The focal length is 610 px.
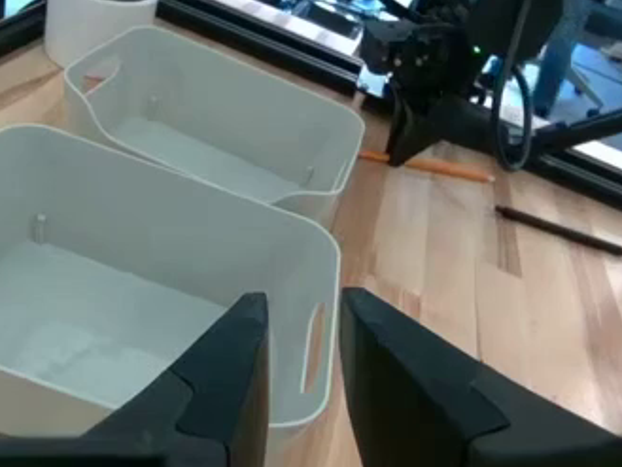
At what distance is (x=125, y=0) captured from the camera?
0.535 metres

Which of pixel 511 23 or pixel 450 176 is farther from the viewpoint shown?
pixel 450 176

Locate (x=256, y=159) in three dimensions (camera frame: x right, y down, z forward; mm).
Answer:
(-48, -63, 518)

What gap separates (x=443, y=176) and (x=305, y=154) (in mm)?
182

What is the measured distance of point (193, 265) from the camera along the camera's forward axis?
369 millimetres

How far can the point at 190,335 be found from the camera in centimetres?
35.7

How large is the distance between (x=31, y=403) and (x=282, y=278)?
16.3cm

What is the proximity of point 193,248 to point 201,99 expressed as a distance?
0.178 metres

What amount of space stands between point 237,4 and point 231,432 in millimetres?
786

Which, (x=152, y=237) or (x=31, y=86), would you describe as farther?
(x=31, y=86)

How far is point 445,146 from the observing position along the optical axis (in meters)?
0.689

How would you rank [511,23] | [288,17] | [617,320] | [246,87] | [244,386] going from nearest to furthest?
[244,386], [511,23], [246,87], [617,320], [288,17]

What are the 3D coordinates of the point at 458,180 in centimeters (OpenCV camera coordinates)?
(14.6, -5.4, 63.6)

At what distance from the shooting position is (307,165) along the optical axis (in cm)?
51.7

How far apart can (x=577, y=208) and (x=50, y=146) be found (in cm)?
55.6

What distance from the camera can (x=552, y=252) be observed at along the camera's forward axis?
23.23 inches

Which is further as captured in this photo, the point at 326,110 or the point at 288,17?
the point at 288,17

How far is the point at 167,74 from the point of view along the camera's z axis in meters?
0.485

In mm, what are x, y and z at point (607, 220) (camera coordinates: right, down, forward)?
(313, -15, 689)

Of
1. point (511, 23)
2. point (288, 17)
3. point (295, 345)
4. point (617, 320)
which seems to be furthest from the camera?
point (288, 17)

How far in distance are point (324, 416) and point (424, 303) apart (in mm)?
144

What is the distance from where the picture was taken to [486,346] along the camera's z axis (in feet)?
1.479

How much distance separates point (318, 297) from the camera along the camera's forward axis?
34.6 centimetres
